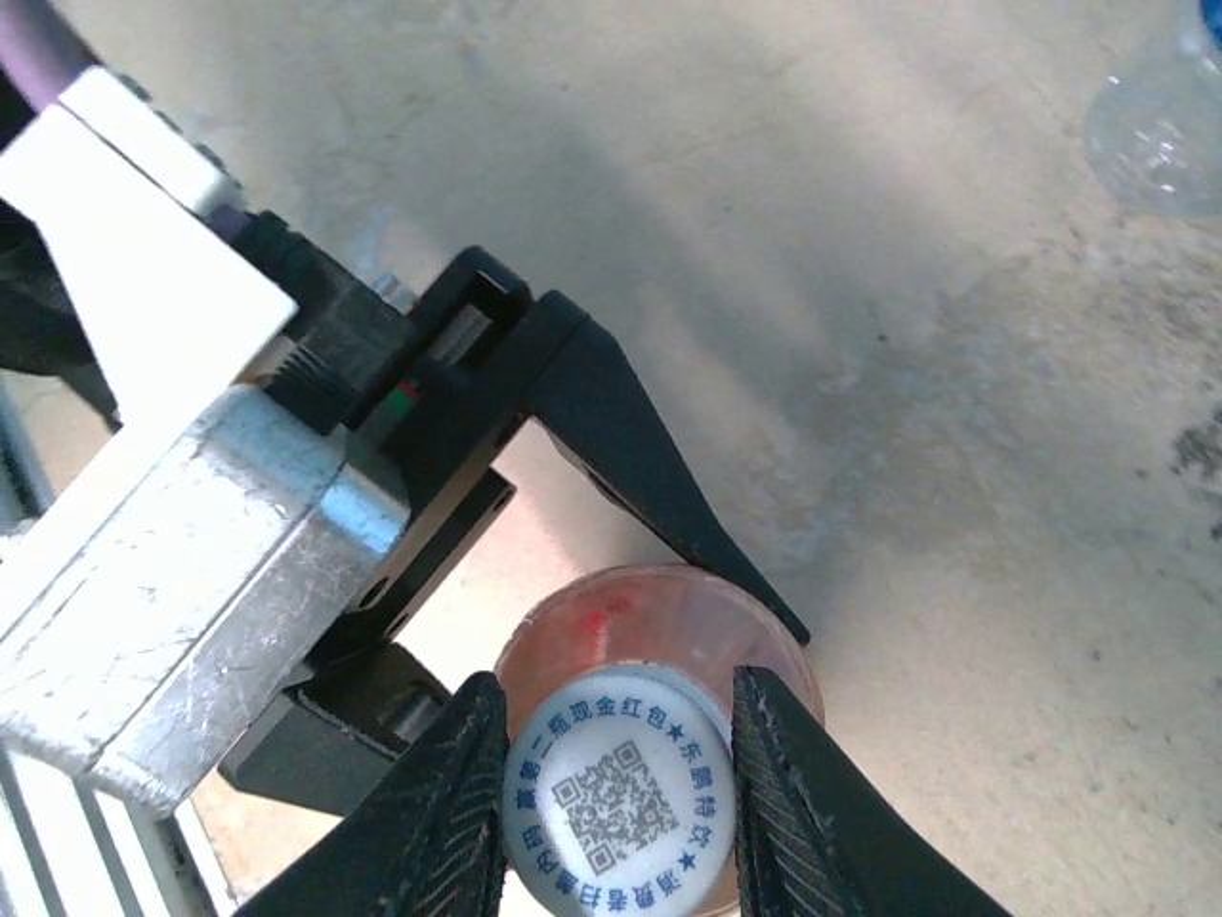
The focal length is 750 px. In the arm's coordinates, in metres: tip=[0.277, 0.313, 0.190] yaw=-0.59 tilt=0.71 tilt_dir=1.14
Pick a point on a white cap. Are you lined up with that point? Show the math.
White cap: at (617, 803)
Spot straight below the gripper: (622, 709)
Gap right in the image: about 0.000 m
Gap up in the image: about -0.009 m
Image right, in the arm's axes = (cos(yaw), sin(yaw)) = (cos(-0.59), sin(-0.59)) = (0.831, -0.556)
Image up, in the arm's axes = (-sin(yaw), cos(yaw)) = (0.556, 0.831)
Move = gap right * image right + gap up * image up = 0.000 * (0.831, -0.556) + (-0.009) * (0.556, 0.831) = (-0.005, -0.007) m
Goal = tip + move = (0.277, 0.313) + (-0.005, -0.007) = (0.272, 0.306) m
Length of the move = sqrt((-0.005)^2 + (-0.007)^2) = 0.009 m
Lined up (within 0.02 m)? 0.009 < 0.02, so yes
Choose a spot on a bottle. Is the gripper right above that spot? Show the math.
Bottle: at (1156, 115)
Spot straight below the gripper: (622, 709)
Gap right in the image: about 0.180 m
Gap up in the image: about 0.196 m
Image right, in the arm's axes = (cos(yaw), sin(yaw)) = (cos(-0.59), sin(-0.59)) = (0.831, -0.556)
Image up, in the arm's axes = (-sin(yaw), cos(yaw)) = (0.556, 0.831)
Move = gap right * image right + gap up * image up = 0.180 * (0.831, -0.556) + 0.196 * (0.556, 0.831) = (0.259, 0.063) m
Goal = tip + move = (0.277, 0.313) + (0.259, 0.063) = (0.536, 0.376) m
Length of the move = sqrt(0.259^2 + 0.063^2) = 0.267 m
Lined up (within 0.02 m)? 0.267 >= 0.02, so no
